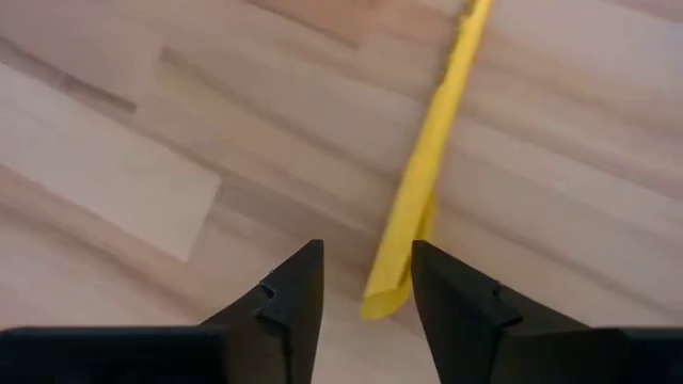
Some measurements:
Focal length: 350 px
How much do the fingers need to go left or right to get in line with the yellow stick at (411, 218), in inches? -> 0.6 right
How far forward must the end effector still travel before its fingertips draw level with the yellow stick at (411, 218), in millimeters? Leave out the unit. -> 19
